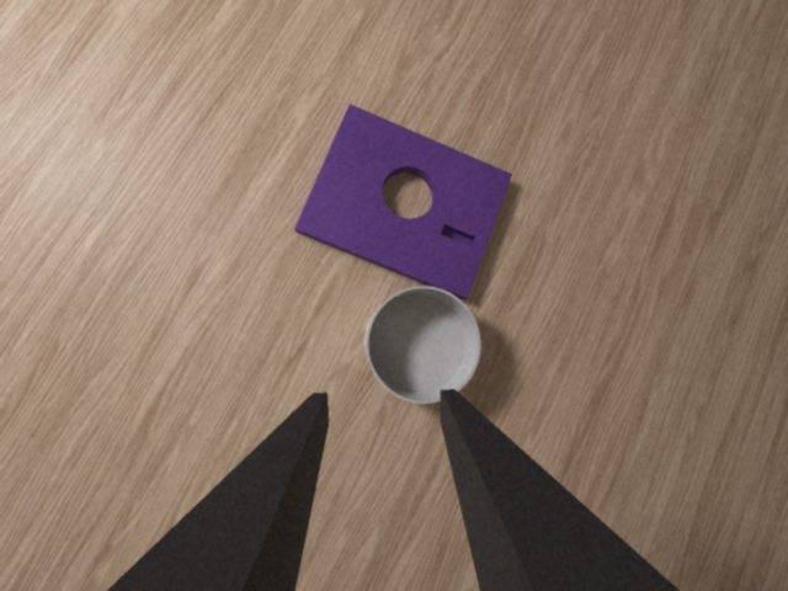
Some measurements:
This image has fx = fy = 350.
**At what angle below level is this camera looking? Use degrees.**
~82°.

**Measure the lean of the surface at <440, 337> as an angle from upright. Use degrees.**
~90°.

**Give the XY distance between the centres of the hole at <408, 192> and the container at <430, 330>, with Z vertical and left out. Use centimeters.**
~12.6 cm.

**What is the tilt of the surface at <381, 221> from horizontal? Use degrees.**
~0°.

